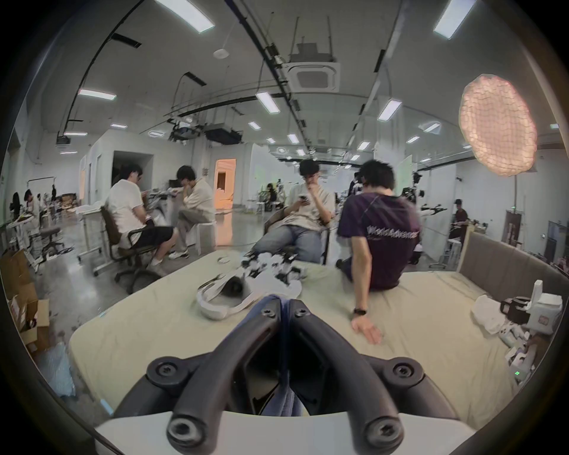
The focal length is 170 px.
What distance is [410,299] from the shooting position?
0.651 metres

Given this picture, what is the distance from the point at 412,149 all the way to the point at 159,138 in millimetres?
10602

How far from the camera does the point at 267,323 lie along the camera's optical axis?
0.258 feet

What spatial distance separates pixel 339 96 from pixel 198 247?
6611 mm

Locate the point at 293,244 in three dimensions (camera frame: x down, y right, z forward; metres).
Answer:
(0.150, 0.078, 1.484)

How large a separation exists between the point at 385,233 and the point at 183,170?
2.169 metres

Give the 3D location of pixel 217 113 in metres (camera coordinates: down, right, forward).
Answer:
(-4.848, -2.845, 5.659)

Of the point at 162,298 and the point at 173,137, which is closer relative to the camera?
the point at 162,298

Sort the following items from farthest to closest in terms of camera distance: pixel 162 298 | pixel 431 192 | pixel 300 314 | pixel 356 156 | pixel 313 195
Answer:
pixel 356 156
pixel 431 192
pixel 313 195
pixel 162 298
pixel 300 314

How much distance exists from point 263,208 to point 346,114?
5.289 metres

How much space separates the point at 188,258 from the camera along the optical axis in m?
1.906

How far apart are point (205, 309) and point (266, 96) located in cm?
467.8

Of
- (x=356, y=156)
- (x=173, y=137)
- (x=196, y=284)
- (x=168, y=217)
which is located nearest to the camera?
(x=196, y=284)

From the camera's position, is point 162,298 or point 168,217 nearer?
point 162,298

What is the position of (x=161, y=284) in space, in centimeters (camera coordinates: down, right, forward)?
(27.6, -60.1, 64.6)

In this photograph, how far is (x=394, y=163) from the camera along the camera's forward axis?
4.894 meters

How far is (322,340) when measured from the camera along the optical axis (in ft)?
0.211

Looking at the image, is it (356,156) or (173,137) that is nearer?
(173,137)

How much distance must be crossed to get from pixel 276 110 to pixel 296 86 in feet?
5.393

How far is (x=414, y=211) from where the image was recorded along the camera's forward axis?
0.621m

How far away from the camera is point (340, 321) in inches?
21.80

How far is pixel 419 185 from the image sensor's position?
2215mm

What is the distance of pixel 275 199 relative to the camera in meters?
6.879
